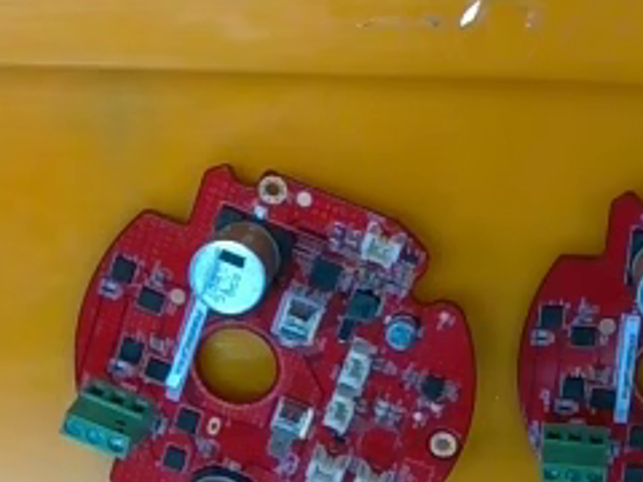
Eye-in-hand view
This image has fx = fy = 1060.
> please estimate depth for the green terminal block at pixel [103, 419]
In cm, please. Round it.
Approx. 23 cm.
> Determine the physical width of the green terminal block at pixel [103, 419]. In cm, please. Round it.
Approx. 2 cm.
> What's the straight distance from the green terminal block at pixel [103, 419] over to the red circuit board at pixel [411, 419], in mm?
Approx. 68 mm.
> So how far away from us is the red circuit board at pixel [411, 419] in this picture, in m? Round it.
Approx. 0.24 m.
